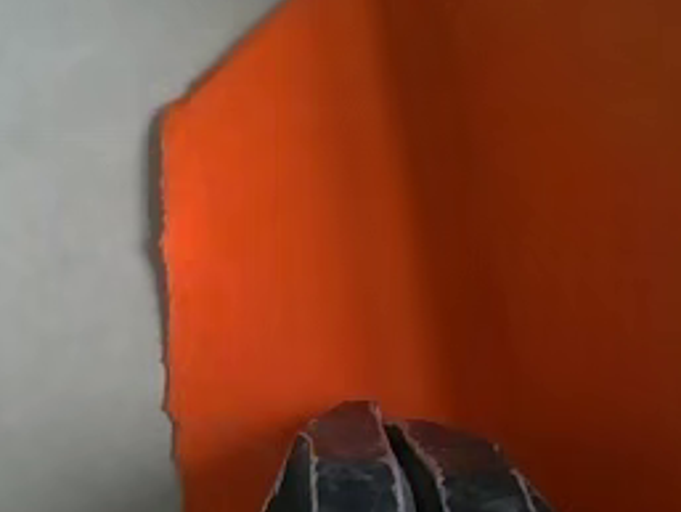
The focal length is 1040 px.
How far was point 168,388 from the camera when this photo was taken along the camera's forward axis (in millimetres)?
110

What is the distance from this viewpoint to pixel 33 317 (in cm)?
11.3

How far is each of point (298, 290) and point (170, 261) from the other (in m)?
0.015

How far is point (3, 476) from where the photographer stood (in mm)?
104

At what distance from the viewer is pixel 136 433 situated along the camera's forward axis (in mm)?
108

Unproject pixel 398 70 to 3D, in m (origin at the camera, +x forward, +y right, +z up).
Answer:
(0.130, 0.007, 0.023)

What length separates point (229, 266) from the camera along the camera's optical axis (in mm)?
117

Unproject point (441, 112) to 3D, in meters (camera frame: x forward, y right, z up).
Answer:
(0.127, 0.012, 0.017)

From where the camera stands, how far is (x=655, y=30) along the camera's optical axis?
0.092 metres

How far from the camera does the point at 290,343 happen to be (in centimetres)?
11.3

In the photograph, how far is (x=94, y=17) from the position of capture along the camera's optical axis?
13.3 centimetres

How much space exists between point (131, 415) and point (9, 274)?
22mm

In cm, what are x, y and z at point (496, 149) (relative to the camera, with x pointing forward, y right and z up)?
(11.9, 1.7, 1.2)

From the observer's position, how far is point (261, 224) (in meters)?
0.120
